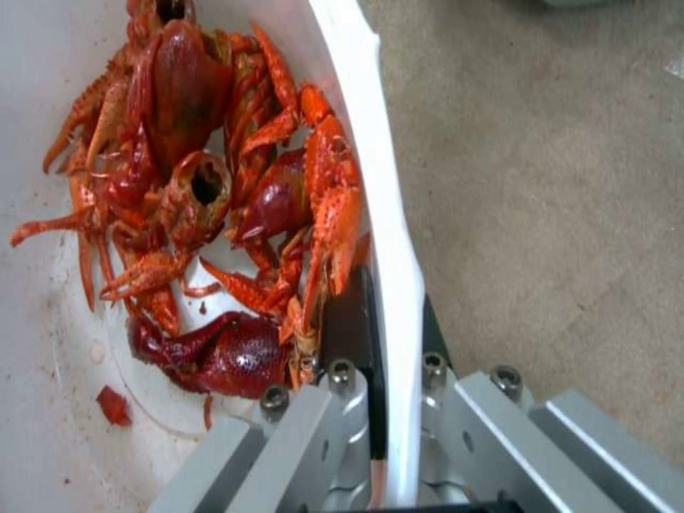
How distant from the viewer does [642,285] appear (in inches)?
22.04

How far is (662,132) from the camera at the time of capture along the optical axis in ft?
1.760

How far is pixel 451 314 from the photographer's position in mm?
684

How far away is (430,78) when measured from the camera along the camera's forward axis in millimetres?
670

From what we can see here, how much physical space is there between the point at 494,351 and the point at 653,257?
269 mm

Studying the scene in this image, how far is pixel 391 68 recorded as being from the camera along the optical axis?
69.9cm

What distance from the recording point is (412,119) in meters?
0.688

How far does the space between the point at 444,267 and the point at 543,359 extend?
212 millimetres

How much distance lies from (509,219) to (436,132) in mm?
183

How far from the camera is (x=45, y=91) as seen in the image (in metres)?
0.181

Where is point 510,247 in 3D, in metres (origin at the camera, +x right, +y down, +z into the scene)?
(0.308, -0.015, 0.632)

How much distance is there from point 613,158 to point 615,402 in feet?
1.003

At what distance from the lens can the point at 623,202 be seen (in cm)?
56.2

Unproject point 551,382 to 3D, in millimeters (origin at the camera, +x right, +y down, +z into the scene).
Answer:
(378, 167, 621)

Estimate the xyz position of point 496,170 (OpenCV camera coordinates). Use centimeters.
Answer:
(28.4, -12.0, 63.3)

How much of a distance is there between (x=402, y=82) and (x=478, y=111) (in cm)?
15.2

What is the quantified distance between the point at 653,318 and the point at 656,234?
0.102 meters

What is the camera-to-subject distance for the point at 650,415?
0.568 metres
